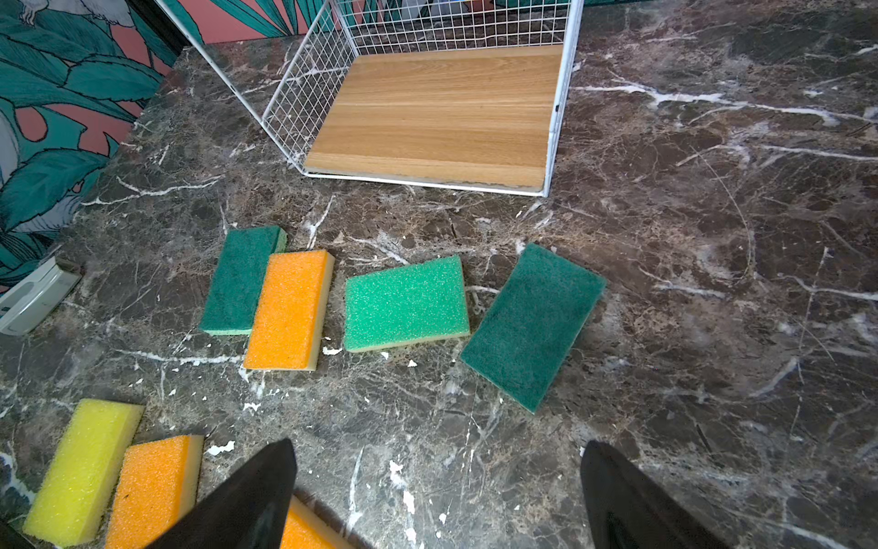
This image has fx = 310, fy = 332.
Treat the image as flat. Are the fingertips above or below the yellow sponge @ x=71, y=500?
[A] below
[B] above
[B] above

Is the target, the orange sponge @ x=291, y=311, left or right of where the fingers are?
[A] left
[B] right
[A] left

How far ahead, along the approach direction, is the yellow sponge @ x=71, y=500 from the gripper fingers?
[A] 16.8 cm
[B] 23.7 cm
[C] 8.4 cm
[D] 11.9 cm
[D] 11.9 cm

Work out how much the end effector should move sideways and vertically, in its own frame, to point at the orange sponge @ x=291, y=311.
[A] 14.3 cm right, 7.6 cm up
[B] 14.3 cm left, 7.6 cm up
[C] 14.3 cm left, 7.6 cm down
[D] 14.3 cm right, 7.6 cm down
[C] 14.3 cm left, 7.6 cm down

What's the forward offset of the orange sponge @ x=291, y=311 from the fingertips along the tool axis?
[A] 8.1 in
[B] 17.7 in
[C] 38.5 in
[A] 8.1 in

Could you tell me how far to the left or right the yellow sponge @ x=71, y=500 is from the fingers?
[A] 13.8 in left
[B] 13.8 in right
[A] 13.8 in left

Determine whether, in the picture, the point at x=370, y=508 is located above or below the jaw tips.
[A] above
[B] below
[B] below

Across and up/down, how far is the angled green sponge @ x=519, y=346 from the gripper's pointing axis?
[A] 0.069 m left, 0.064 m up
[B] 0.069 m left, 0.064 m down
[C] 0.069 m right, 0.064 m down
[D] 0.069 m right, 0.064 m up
[C] 0.069 m right, 0.064 m down

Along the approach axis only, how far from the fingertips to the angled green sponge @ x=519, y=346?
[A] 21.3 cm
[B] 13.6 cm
[B] 13.6 cm

